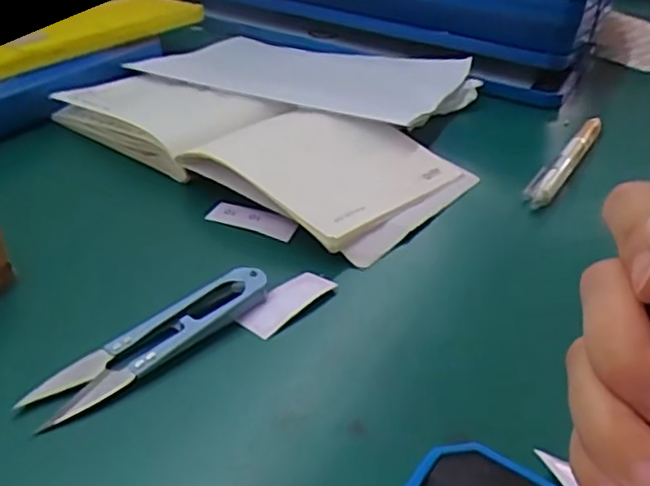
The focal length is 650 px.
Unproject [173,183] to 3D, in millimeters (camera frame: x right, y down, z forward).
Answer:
(-86, -34, 367)

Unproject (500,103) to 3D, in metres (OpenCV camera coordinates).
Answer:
(0.139, -0.110, 0.510)

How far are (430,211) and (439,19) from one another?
0.26 meters

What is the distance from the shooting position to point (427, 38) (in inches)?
22.04

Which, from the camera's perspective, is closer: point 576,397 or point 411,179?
point 576,397

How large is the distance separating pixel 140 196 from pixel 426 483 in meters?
0.26

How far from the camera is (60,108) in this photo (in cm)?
40.8

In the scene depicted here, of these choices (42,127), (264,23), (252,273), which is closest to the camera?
(252,273)

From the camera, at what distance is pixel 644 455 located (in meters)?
0.15

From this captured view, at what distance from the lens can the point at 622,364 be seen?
152 millimetres

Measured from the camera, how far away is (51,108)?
41.3cm

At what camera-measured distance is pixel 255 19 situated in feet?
2.09

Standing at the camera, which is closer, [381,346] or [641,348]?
[641,348]

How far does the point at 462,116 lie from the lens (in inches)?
19.04

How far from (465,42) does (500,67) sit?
0.04 meters

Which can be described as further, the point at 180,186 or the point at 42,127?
the point at 42,127

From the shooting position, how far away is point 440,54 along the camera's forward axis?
0.53 metres

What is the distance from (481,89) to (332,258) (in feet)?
0.84

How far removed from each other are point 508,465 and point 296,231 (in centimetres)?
15.3

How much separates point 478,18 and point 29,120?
0.35 metres

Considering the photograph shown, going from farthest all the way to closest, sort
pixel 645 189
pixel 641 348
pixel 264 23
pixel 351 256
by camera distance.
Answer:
pixel 264 23 → pixel 351 256 → pixel 645 189 → pixel 641 348

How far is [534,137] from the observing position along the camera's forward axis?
49.0 cm

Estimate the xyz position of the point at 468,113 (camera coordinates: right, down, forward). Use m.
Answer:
(0.108, -0.098, 0.488)
